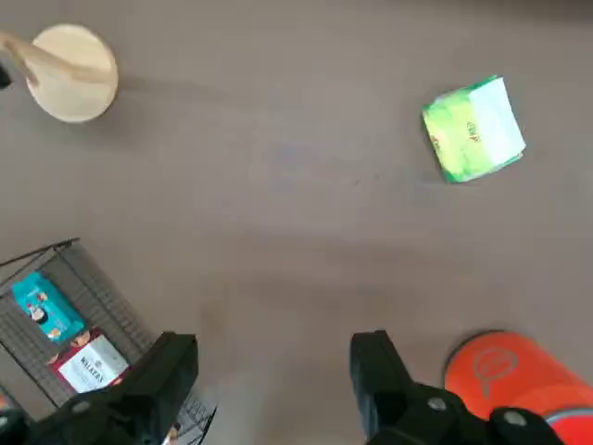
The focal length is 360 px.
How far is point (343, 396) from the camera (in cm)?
64.1
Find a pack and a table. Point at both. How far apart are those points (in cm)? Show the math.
Pack: pixel (473, 131), depth ≈ 51.0 cm
Table: pixel (277, 204), depth ≈ 60.2 cm
Difference across the image ≈ 30.2 cm
Depth difference = 60.2 − 51.0 = 9.2 cm
Straight-line distance = √(difference across the image² + depth difference²) = √(30.2² + 9.2²) = 31.6 cm
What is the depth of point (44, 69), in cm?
53.7
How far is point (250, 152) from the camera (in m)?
0.59
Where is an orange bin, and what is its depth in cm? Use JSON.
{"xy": [518, 379], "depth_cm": 48.1}
